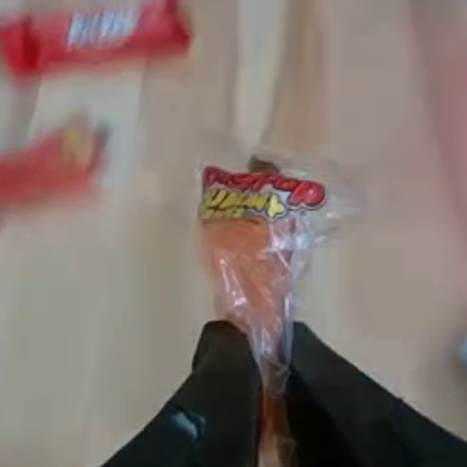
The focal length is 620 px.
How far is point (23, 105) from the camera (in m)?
0.26
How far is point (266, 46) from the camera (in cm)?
30.4
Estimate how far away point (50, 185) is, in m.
0.24
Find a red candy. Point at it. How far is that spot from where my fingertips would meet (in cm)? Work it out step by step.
Where the fingertips would meet: pixel (278, 357), depth ≈ 10.9 cm
Red candy: pixel (95, 35), depth ≈ 27.6 cm
Ahead = object depth − fingertip depth = 27.6 − 10.9 = 16.7 cm
Right of the fingertips ≈ -6.5 cm
Down from the fingertips ≈ -11.5 cm
Total distance = √(ahead² + right² + down²) = √(16.7² + (-6.5)² + (-11.5)²) = 21.3 cm
